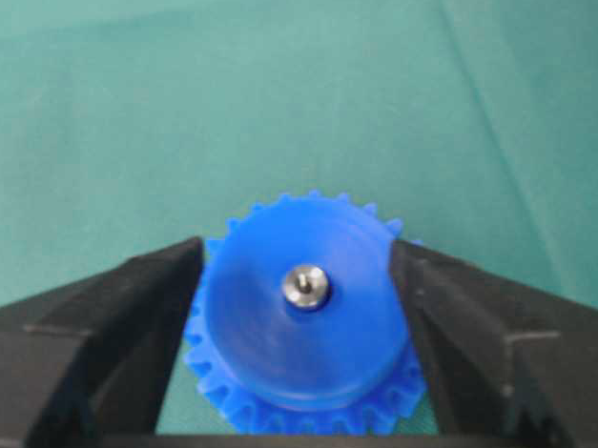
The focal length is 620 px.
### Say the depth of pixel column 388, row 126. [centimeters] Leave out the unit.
24.8

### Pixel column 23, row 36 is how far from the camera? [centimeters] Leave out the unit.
28.4

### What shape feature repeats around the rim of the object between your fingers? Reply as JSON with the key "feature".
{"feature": "teeth"}

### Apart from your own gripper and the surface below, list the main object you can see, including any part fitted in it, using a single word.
gear

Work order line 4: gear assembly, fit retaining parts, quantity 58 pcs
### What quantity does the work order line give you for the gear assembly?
The work order line gives a quantity of 58 pcs.

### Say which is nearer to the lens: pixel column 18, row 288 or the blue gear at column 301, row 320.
blue gear at column 301, row 320

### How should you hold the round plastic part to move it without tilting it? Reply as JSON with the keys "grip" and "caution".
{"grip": "close both fingers evenly on opposite sides of the rim", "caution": "keep it level and squeeze gently so the edge is not damaged"}

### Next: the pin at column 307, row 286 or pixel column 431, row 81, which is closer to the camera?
pin at column 307, row 286

